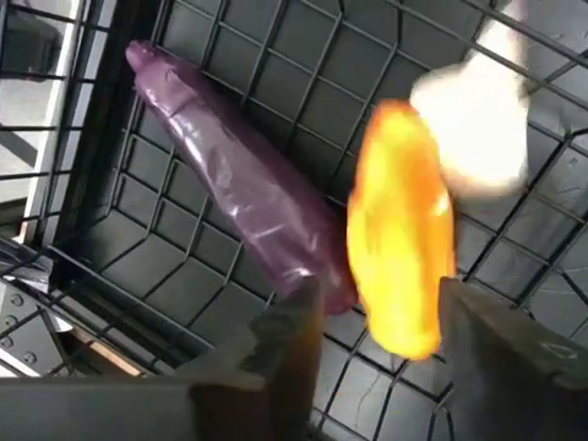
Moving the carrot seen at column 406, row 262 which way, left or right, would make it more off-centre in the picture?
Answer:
right
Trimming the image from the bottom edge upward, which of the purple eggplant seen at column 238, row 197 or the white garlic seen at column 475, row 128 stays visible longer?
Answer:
the white garlic
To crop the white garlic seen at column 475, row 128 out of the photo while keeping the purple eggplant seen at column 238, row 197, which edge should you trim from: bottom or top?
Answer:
top
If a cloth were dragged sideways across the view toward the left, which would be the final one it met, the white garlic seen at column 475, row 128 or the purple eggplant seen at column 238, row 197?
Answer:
the purple eggplant
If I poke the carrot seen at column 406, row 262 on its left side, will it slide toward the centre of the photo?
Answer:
no
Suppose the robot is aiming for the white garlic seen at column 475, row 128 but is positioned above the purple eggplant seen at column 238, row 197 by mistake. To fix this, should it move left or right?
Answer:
right
